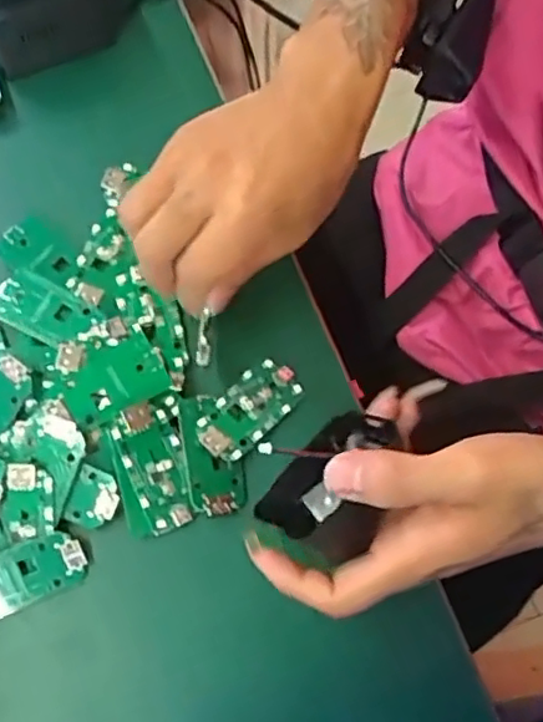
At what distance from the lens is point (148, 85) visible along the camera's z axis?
0.482 metres

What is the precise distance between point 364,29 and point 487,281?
0.616 feet

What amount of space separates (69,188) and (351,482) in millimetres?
300

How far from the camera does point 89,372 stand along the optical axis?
36.1 cm

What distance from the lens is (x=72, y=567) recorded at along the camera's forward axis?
13.50 inches

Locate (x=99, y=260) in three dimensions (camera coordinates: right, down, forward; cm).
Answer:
(-9.9, -5.7, 40.2)

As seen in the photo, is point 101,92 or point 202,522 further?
point 101,92

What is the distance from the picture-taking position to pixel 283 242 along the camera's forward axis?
350mm

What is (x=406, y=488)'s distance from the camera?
10.92 inches

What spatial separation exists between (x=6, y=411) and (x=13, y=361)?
0.026 meters

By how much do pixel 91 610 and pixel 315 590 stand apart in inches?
4.94

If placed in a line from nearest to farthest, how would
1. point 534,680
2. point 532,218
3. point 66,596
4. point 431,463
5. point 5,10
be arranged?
point 431,463
point 66,596
point 5,10
point 532,218
point 534,680

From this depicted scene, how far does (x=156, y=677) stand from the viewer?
0.344 metres

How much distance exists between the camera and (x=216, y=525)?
14.12 inches

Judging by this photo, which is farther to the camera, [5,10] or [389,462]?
[5,10]

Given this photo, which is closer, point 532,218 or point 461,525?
point 461,525

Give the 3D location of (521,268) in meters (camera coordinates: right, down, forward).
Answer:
(0.161, -0.059, 0.463)

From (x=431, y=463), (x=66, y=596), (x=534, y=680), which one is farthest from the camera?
(x=534, y=680)

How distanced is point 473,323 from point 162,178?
0.859 feet

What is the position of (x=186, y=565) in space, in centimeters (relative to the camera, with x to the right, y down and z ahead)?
(-4.4, 10.7, 35.7)

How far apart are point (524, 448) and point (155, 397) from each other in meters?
0.183

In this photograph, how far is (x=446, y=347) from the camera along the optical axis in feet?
1.633

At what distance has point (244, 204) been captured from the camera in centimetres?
32.2
